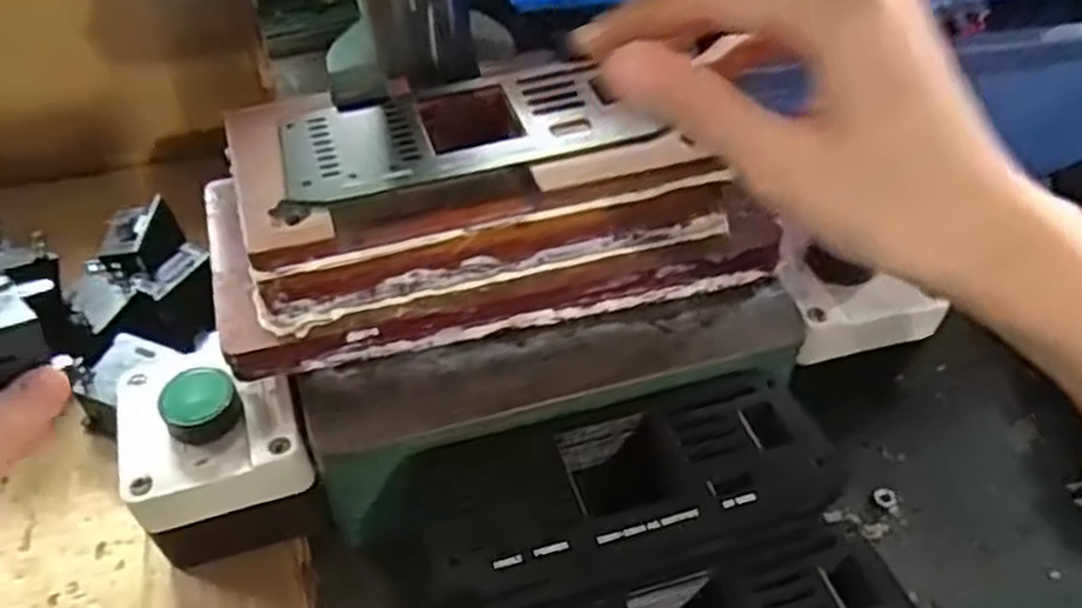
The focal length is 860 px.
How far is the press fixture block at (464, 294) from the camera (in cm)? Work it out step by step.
Edge pixels: (216, 320), (799, 316)
Physical size: about 22.2 cm
Size in the image = sqrt((799 - 216)^2 + (320 - 316)^2) = 583 px
Depth = focal length * physical size / size in the image = 860 * 22.2 / 583 = 32.7 cm
